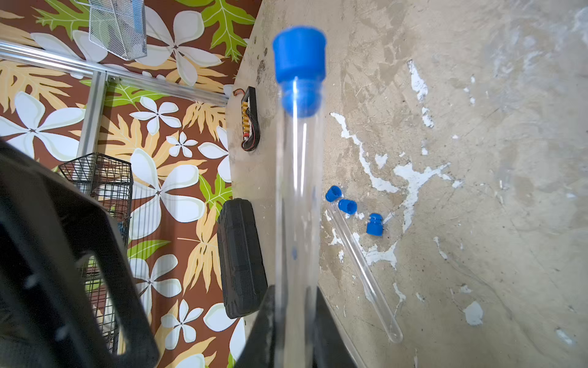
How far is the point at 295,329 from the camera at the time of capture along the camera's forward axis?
6.9 cm

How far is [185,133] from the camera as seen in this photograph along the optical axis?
73.8 cm

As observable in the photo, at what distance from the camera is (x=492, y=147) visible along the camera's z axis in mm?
150

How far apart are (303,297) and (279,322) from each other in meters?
0.01

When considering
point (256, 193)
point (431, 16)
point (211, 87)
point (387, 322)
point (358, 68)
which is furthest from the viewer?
point (211, 87)

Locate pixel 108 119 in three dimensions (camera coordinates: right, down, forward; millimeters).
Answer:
(-564, -178, 631)

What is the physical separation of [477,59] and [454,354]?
0.22 meters

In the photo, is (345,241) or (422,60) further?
(345,241)

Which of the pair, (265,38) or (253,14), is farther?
(253,14)

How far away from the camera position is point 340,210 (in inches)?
10.90

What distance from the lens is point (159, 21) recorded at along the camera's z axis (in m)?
0.59

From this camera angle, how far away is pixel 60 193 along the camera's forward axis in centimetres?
8.7

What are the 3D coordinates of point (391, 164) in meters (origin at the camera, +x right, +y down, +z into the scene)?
(0.103, -0.016, 0.217)

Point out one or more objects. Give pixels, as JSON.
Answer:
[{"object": "test tube", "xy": [296, 190]}]

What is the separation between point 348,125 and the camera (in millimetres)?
269

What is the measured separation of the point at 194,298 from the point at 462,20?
70.7 cm

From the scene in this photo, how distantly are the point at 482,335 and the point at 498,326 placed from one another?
0.01 meters

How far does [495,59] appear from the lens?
0.494 ft
